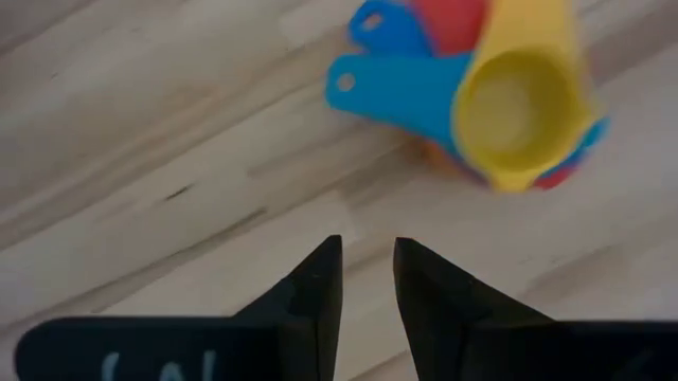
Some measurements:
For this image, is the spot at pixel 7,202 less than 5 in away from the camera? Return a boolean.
false
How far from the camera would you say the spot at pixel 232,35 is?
I'd estimate 23 cm.
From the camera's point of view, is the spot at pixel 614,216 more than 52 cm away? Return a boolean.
false
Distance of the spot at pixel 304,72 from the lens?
Approximately 23 cm.
